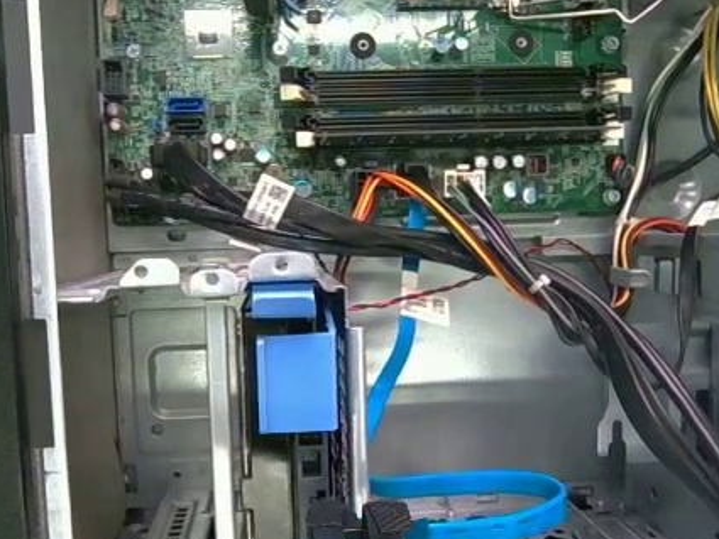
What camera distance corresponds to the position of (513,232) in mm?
336

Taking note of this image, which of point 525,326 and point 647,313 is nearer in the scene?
point 647,313

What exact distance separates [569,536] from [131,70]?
0.967 ft

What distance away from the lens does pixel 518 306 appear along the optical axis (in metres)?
0.349

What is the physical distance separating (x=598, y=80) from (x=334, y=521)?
250mm

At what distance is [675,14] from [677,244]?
12.5cm

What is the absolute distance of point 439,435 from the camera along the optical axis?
34.8 cm

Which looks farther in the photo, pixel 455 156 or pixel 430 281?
pixel 455 156

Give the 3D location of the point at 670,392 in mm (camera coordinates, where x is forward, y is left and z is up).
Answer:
(249, -112, -45)

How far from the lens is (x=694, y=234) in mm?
271

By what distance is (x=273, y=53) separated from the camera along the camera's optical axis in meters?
0.308

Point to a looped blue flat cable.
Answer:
[484, 504]

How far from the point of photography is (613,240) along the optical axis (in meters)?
0.339

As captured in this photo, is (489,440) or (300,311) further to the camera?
(489,440)

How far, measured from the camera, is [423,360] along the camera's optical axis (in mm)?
345

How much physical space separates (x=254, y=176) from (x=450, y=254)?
0.325 feet

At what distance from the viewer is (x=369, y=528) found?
145 millimetres

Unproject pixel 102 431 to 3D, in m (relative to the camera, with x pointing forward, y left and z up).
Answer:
(0.280, 0.110, -0.070)
